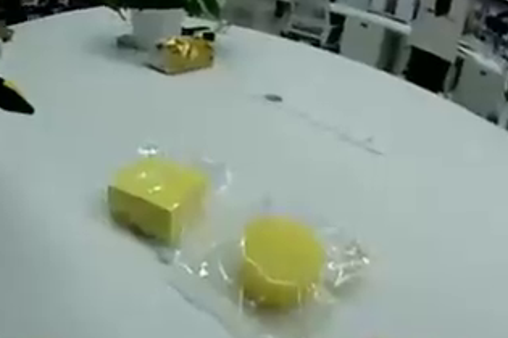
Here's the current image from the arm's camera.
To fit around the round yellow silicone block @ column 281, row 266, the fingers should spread 6.9 cm.
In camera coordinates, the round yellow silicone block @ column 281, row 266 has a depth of 27.4 cm.
